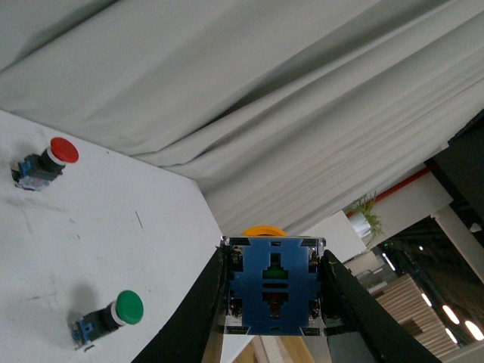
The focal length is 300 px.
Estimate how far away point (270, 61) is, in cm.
56.9
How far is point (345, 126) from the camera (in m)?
0.914
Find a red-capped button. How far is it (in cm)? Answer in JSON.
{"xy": [64, 150], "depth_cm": 37.5}
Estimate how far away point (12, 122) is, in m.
0.427
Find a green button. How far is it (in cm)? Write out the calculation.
Pixel: (130, 309)
Edge pixels: (129, 290), (129, 324)
Span in pixels = 324 − 290 = 34 px
Real span ≈ 3.5 cm
Depth = focal length × real span / span in pixels = 300 × 3.5 / 34 = 30.9 cm
